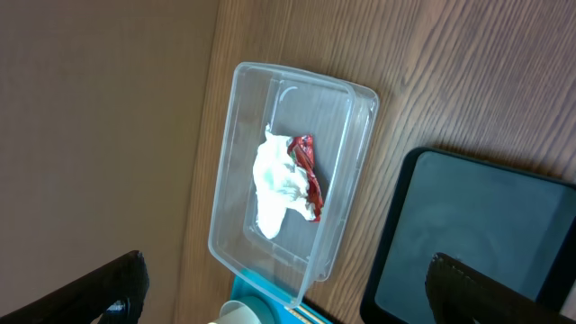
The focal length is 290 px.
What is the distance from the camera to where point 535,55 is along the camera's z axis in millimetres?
310

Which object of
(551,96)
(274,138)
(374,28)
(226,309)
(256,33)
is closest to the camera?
(551,96)

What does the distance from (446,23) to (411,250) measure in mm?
296

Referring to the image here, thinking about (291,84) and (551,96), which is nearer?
(551,96)

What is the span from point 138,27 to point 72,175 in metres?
0.256

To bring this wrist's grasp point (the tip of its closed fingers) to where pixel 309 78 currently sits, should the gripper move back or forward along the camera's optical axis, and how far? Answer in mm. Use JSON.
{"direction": "forward", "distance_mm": 259}

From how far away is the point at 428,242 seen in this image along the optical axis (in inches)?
15.32

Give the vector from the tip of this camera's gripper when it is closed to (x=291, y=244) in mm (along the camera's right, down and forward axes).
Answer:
(10, 113, 422)

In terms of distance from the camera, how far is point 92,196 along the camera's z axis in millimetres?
489

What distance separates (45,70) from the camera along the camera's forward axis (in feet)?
1.254

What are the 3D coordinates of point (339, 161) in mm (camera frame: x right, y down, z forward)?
(68, 1, 364)

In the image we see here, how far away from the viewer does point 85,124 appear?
0.444 metres

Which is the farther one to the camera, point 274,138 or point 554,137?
point 274,138

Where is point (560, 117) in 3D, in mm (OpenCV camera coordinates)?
(290, -46, 305)

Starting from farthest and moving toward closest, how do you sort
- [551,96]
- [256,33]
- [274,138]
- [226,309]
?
[226,309] → [256,33] → [274,138] → [551,96]

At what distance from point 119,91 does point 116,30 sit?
0.301 feet

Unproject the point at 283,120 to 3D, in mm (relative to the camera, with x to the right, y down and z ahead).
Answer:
(-2, -69, 497)

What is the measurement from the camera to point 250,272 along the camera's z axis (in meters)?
0.576

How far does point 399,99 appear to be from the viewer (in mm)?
392

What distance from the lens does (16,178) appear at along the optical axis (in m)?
0.395

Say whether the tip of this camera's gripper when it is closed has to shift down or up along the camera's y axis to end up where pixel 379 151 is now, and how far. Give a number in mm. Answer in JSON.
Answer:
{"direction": "up", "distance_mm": 48}

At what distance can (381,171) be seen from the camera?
16.45 inches

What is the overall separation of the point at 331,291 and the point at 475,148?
12.22 inches

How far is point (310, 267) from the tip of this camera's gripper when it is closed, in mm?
307

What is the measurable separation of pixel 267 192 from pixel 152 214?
0.275 metres

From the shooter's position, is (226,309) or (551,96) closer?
(551,96)

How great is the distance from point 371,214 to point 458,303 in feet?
1.202
